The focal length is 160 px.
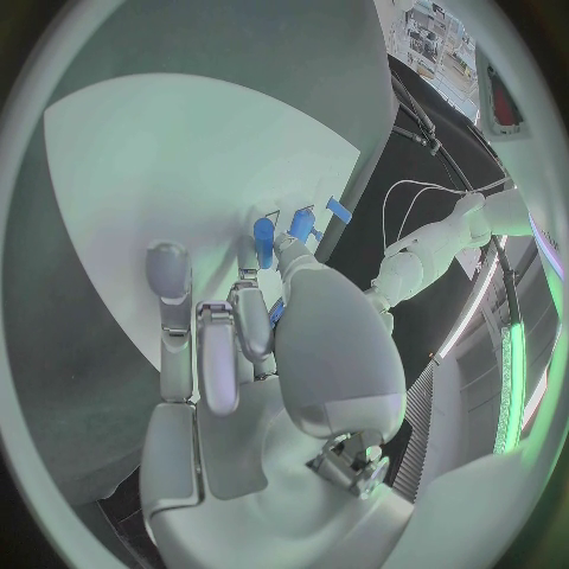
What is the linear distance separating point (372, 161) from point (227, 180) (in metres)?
0.553

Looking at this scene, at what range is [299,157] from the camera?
126 millimetres

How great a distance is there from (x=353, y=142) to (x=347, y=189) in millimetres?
134

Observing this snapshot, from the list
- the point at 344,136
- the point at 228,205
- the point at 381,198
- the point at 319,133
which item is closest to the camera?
the point at 228,205

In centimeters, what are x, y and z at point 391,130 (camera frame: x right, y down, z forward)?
(47.0, -51.0, 44.9)

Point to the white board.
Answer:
(142, 166)

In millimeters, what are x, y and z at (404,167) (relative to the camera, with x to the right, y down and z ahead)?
(531, -393, 482)

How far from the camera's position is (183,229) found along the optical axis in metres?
0.078

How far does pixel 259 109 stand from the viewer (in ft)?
0.231

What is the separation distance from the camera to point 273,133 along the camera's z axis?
0.089 m

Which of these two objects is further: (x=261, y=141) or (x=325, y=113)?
(x=325, y=113)

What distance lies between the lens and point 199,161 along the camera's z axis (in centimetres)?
6.5

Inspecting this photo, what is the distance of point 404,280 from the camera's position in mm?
289

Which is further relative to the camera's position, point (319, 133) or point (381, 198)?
point (381, 198)

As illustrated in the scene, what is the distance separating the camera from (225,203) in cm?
9.4

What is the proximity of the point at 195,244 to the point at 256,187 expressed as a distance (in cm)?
5.4

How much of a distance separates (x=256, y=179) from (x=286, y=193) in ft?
0.154

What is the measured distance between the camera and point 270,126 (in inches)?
3.29
